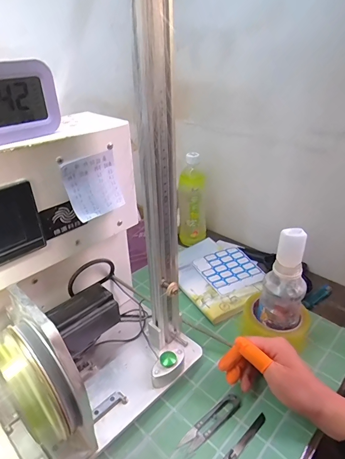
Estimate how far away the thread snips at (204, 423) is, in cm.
42.5
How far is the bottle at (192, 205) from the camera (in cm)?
73.2
